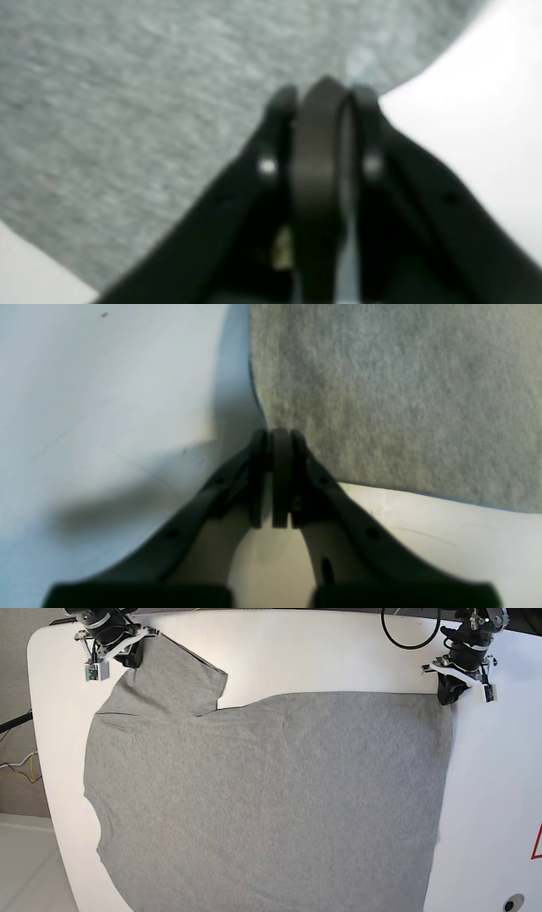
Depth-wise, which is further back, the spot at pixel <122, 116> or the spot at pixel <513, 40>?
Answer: The spot at pixel <122, 116>
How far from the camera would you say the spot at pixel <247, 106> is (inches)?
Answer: 5.0 inches
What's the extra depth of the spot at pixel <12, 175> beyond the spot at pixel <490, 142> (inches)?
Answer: 1.4 inches
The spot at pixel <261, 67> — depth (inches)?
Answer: 5.0 inches
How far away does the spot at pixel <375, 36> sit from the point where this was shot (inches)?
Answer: 4.6 inches
